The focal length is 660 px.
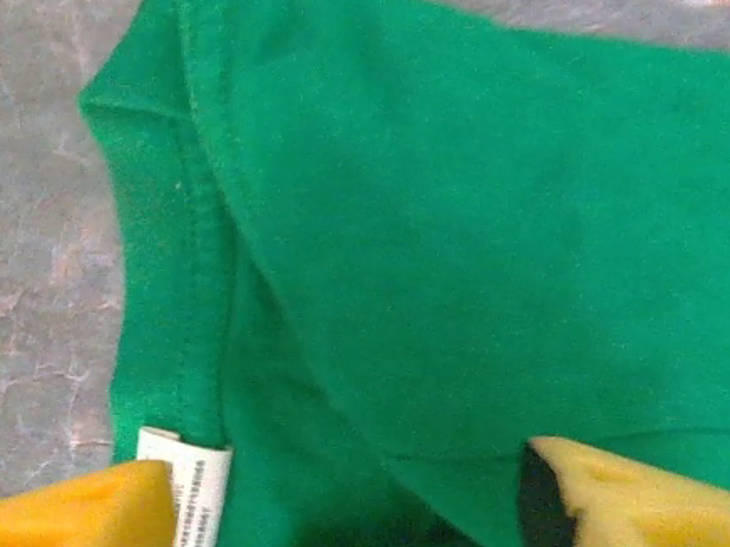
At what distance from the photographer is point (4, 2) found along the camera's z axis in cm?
14.0

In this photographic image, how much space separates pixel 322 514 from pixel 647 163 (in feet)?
0.341

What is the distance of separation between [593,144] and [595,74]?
15mm

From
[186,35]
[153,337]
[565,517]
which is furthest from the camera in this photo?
[153,337]

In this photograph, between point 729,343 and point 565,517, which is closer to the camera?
point 565,517

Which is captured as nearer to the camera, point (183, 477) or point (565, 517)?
point (565, 517)

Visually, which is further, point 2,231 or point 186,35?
point 2,231

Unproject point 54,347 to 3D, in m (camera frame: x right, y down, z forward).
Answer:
(-0.072, 0.017, 0.151)

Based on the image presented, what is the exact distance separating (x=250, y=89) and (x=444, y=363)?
0.069 metres

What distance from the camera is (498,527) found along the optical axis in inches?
5.45

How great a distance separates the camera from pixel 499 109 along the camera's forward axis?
0.135m

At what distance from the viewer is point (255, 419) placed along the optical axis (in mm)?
148

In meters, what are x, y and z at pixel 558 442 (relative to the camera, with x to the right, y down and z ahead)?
(0.026, 0.023, 0.092)

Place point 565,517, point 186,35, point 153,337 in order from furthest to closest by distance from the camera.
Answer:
point 153,337 → point 186,35 → point 565,517

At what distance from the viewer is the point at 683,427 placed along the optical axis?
142 millimetres

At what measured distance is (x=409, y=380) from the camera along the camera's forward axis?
140mm

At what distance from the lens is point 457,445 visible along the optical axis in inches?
5.54

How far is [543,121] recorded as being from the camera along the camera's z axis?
5.38 inches

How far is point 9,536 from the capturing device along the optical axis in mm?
72

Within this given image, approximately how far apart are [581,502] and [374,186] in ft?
0.249

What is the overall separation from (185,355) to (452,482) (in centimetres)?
6.3

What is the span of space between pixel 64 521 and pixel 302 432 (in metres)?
0.080

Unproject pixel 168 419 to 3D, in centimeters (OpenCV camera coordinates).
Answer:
(-4.3, 3.2, 14.5)
